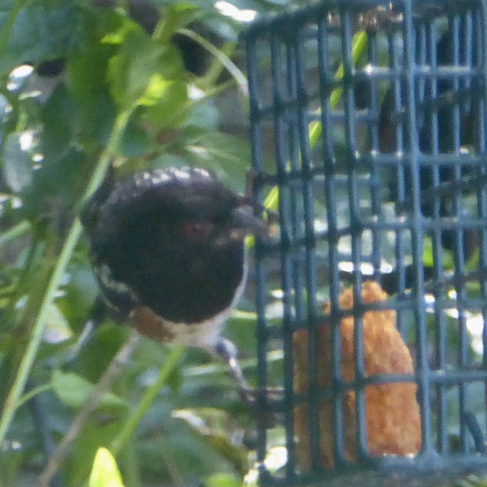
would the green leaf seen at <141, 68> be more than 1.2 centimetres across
Yes
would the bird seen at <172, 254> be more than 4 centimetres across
Yes
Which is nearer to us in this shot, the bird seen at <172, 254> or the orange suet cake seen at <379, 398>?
Depth-wise, of the bird seen at <172, 254> and the orange suet cake seen at <379, 398>, the nearer is the orange suet cake.
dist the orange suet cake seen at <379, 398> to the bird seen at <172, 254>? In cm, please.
As the crow flies, the orange suet cake seen at <379, 398> to the bird seen at <172, 254> is 15.2 centimetres.
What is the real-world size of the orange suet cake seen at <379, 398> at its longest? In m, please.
The physical length of the orange suet cake seen at <379, 398> comes to roughly 0.051 metres.
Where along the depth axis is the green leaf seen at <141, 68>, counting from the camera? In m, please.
The green leaf seen at <141, 68> has a depth from the camera of 0.415 metres.
